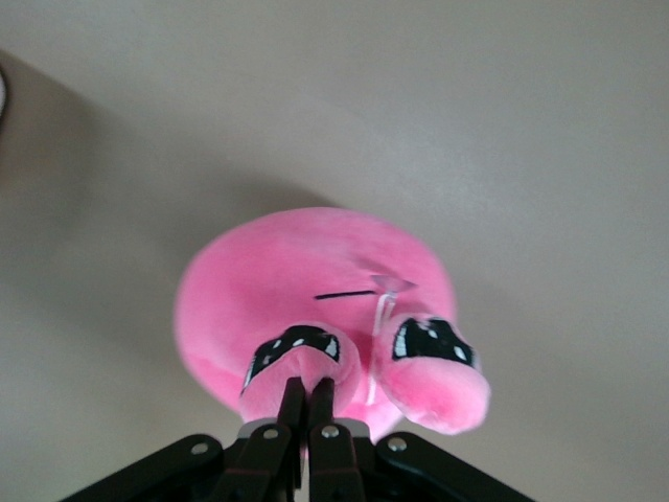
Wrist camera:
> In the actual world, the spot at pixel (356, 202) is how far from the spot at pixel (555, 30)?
Roughly 27.1 centimetres.
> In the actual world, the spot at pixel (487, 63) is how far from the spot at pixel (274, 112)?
Roughly 23.4 centimetres.
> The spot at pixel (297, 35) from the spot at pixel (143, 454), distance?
Roughly 56.5 centimetres.
